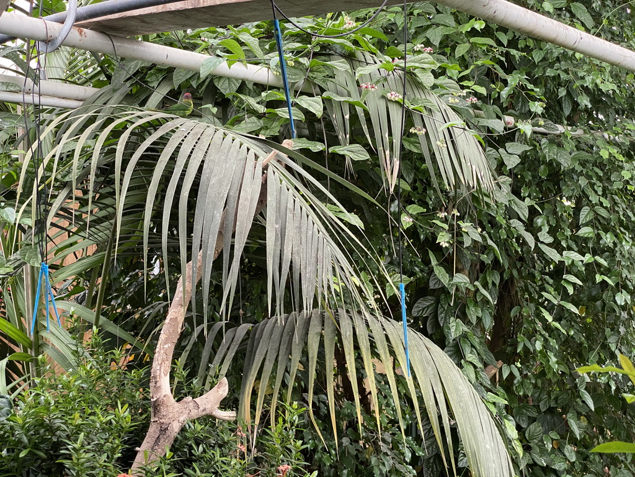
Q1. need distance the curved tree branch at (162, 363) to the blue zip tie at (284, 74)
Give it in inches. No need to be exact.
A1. 38 in.

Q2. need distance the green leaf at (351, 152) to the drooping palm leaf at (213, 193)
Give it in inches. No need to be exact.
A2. 37 in.

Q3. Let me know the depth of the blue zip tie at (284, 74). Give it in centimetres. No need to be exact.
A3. 277 cm.

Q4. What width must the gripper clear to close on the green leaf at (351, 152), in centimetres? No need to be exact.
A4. 5 cm.

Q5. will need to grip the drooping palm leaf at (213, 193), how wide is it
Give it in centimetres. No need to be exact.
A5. 57 cm.

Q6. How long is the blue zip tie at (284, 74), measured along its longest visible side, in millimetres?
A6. 380 mm.

